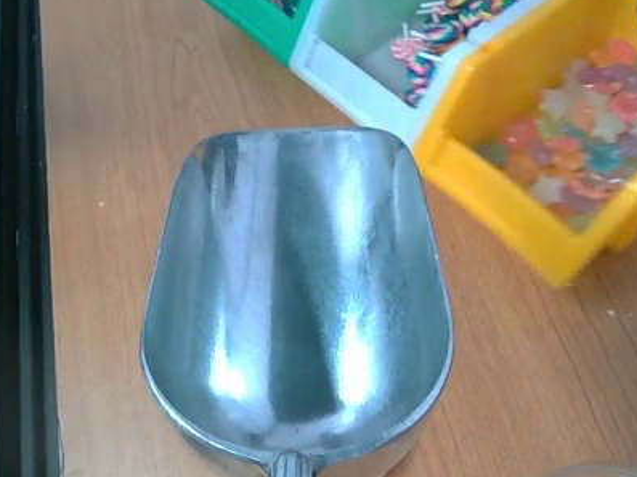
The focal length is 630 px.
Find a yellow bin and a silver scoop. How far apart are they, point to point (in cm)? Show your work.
Yellow bin: at (498, 82), depth ~ 35.8 cm
Silver scoop: at (297, 322), depth ~ 11.6 cm
Offset across the image ~ 17.4 cm
Depth offset = 35.8 - 11.6 = 24.2 cm
Straight-line distance = sqrt(offset across the image**2 + depth offset**2) = sqrt(17.4**2 + 24.2**2) = 29.8 cm
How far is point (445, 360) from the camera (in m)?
0.11
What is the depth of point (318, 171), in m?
0.13
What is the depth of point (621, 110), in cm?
38.2
